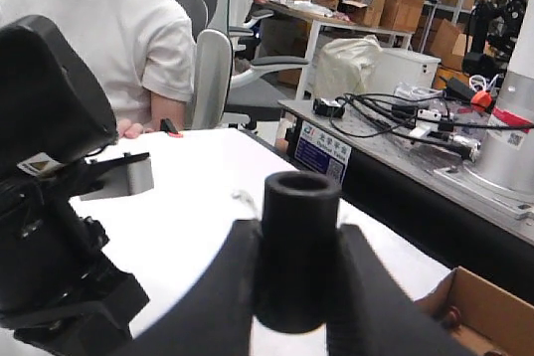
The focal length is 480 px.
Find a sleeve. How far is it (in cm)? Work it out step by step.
Pixel: (296, 249)
Opposite edges: (288, 333), (306, 172)
Size in the image = √((306 − 288)² + (333 − 172)²) = 162 px
Physical size ≈ 3.7 cm
Distance from the camera = focal length × physical size / size in the image = 480 × 3.7 / 162 = 11.0 cm
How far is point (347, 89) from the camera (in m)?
3.249
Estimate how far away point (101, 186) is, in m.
0.302
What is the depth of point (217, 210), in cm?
56.1
